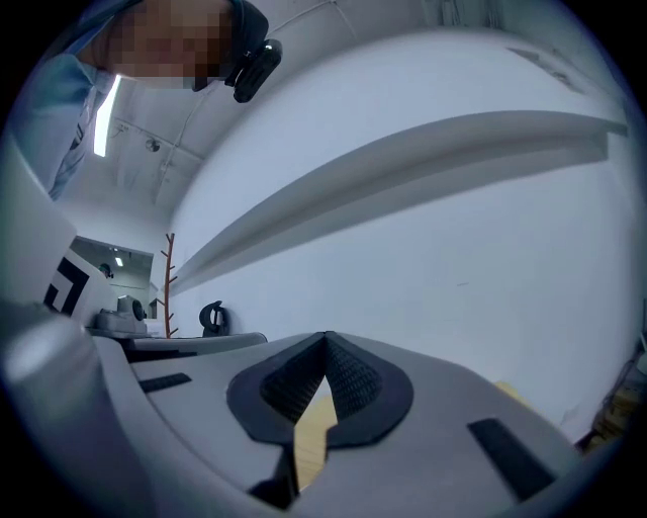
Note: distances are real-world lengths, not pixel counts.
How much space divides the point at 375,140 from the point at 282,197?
0.386 metres

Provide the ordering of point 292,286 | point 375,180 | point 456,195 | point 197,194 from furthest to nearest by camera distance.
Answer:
1. point 197,194
2. point 292,286
3. point 375,180
4. point 456,195

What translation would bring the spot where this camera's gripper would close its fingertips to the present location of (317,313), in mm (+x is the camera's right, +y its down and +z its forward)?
(-20, 155, 437)

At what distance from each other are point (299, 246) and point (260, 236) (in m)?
0.289

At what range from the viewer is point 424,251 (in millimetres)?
416

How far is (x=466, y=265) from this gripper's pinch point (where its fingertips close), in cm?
48.2

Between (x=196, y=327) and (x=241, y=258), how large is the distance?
944mm

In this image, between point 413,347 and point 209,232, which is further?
point 209,232

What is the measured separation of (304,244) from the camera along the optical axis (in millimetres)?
630

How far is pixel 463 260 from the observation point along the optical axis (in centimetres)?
35.5

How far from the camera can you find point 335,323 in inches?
19.90

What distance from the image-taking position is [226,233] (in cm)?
73.4

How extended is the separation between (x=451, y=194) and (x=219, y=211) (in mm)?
1099

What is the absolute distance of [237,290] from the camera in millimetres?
809

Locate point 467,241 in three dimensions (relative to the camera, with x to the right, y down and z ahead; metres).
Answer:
(0.424, -0.047, 0.356)

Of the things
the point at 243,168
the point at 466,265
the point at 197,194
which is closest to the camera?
the point at 466,265

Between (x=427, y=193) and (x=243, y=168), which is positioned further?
(x=243, y=168)

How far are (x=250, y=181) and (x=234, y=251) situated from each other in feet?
1.518

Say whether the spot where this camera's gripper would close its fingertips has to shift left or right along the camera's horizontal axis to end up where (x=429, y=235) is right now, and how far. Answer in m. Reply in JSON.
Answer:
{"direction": "right", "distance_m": 0.327}

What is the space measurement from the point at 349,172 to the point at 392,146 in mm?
168

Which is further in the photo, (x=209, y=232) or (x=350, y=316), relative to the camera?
(x=209, y=232)

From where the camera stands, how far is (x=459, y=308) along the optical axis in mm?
338

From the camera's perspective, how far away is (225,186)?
2.683ft

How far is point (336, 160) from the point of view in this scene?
0.432 metres

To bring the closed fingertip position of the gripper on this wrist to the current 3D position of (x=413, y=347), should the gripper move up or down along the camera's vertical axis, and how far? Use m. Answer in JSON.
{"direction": "down", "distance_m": 0.215}

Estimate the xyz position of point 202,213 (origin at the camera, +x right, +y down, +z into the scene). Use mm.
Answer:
(-936, -328, 958)

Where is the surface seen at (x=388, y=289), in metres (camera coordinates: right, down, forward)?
(0.196, 0.102, 0.447)
